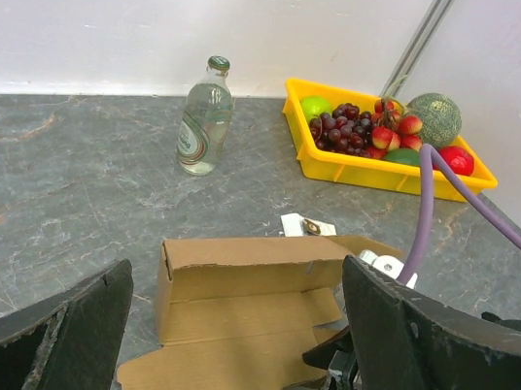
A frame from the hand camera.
(1) how far is the cardboard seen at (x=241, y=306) away from the gripper tips
I need it in inches. Just the number.
Solution: 11.7
